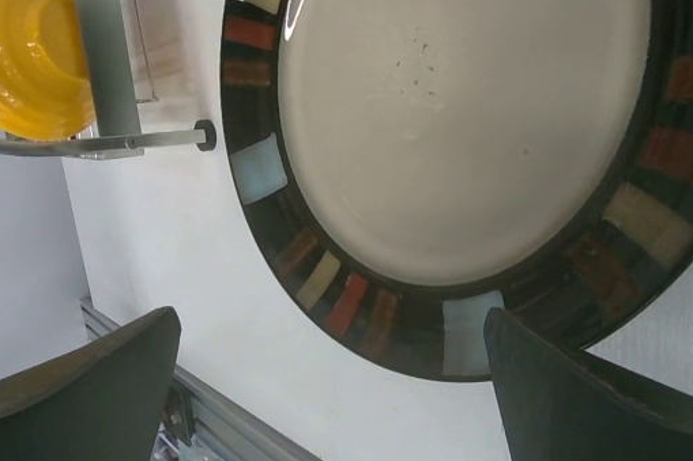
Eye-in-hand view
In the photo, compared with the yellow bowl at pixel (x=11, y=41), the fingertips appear lower.
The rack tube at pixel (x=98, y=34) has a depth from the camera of 0.35 m.
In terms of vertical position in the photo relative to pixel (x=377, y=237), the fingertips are further down.
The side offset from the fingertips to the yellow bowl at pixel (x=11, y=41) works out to 0.20 m to the left.
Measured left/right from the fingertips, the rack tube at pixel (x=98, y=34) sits 0.16 m to the left.
